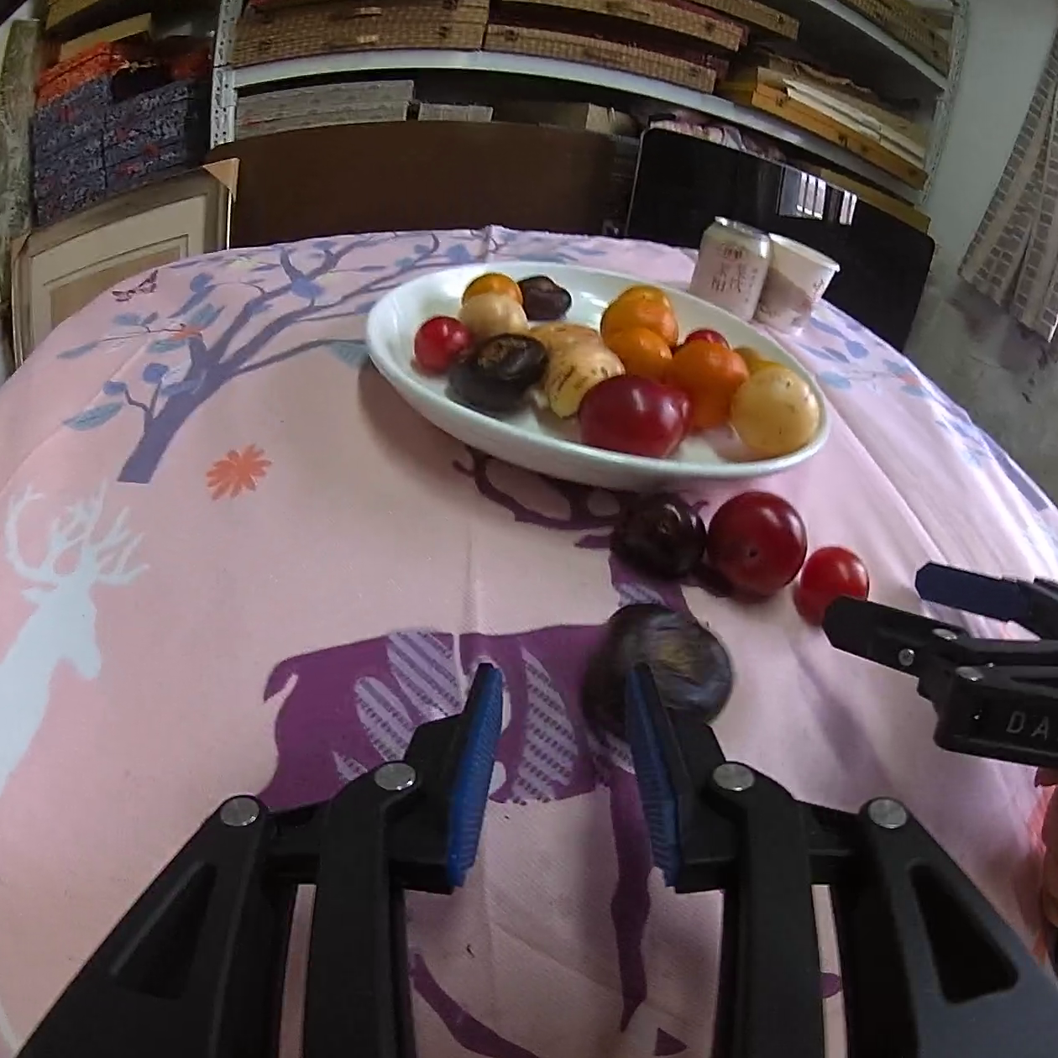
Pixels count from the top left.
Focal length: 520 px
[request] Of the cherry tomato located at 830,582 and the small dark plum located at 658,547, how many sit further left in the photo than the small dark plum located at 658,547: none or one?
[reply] None.
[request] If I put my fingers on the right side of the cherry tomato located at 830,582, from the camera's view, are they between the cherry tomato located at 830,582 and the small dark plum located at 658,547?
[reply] No.
